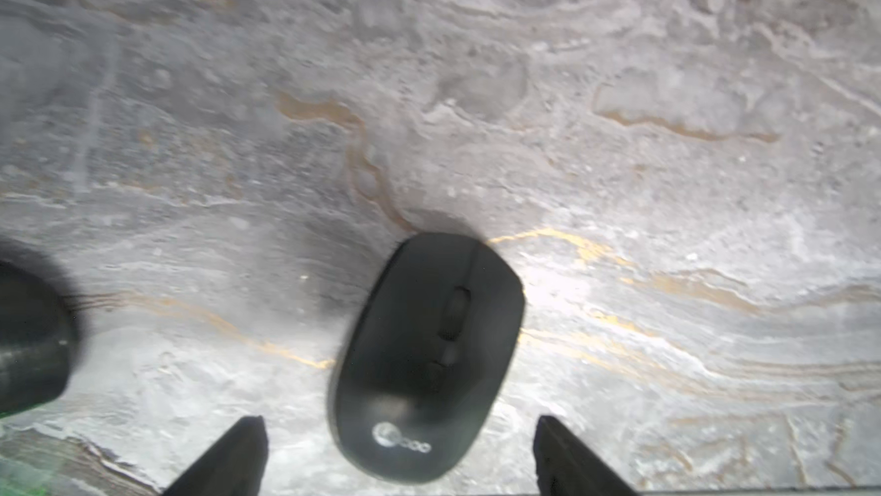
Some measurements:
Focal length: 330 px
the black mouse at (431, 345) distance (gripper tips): 2.9 cm
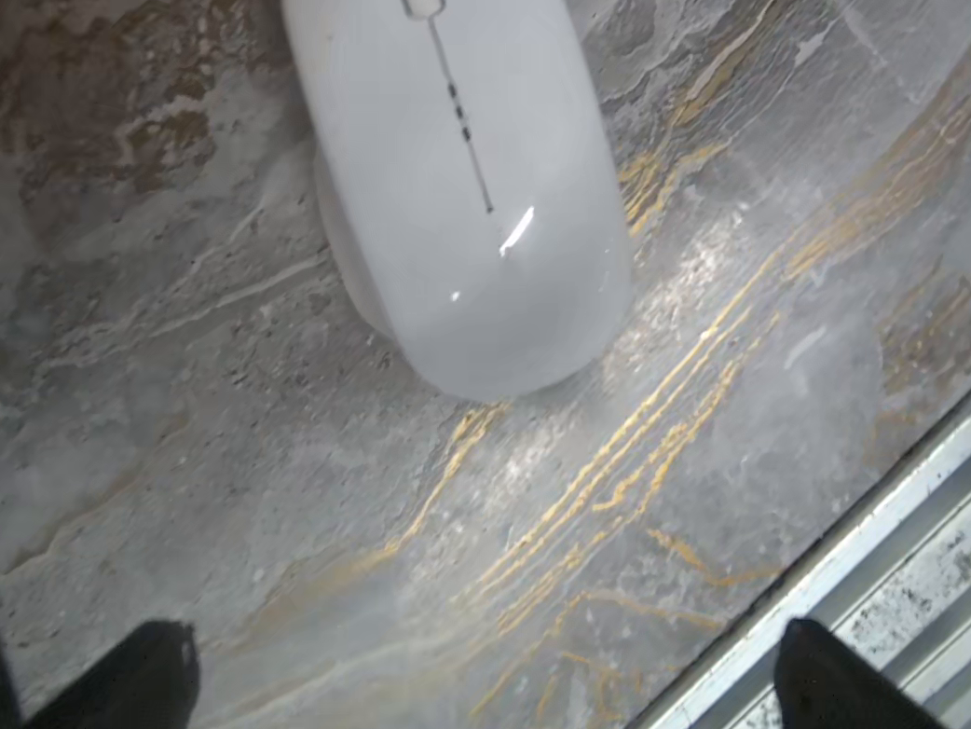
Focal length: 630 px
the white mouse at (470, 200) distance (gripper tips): 8.2 cm
